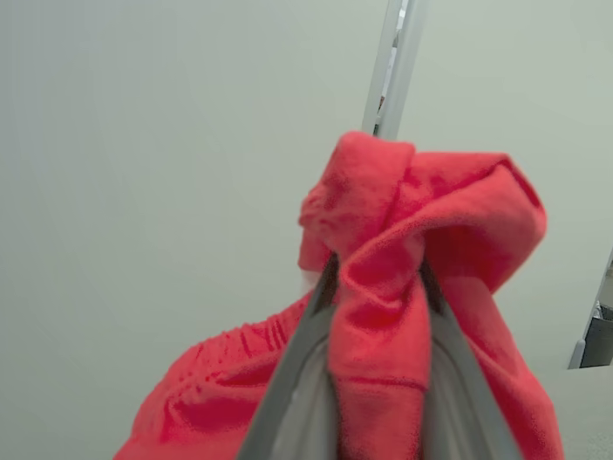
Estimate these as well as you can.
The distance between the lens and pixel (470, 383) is 65 millimeters.
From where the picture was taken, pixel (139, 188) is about 665 millimeters away.
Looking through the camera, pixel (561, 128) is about 1018 millimeters away.
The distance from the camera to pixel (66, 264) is 653 millimeters.
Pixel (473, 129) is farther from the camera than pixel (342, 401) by 831 millimeters.
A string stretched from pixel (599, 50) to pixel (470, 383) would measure 1285 millimeters.
